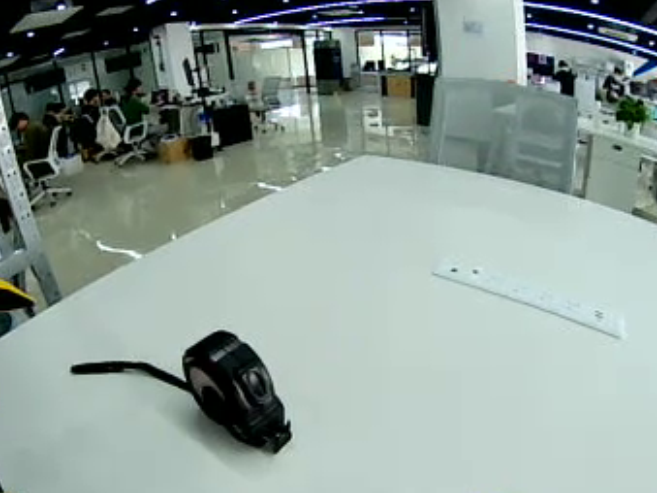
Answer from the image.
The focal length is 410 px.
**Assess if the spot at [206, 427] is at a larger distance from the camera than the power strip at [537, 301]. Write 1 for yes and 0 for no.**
0

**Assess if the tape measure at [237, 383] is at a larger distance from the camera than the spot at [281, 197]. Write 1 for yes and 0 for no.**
0

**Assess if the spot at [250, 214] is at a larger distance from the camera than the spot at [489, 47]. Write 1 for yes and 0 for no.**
0

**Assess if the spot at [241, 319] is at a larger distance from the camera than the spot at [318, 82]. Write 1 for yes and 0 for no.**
0

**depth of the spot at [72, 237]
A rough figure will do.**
approximately 118in

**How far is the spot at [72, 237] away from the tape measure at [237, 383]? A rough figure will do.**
approximately 134in

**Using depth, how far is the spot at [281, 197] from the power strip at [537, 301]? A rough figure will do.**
approximately 23in

